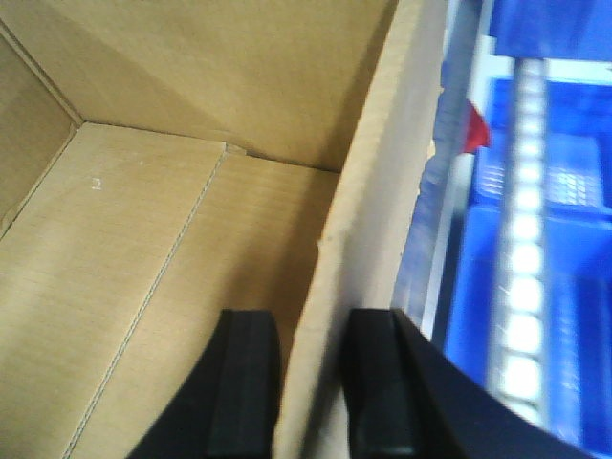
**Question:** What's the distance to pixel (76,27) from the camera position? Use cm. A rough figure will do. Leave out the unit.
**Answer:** 30

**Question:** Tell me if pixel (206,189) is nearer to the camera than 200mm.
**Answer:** no

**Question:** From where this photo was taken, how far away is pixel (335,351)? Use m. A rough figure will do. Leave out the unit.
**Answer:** 0.10

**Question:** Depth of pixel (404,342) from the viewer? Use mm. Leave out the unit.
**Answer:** 95

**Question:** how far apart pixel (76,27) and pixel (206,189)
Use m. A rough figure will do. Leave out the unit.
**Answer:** 0.13

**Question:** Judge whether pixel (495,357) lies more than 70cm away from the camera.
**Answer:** no

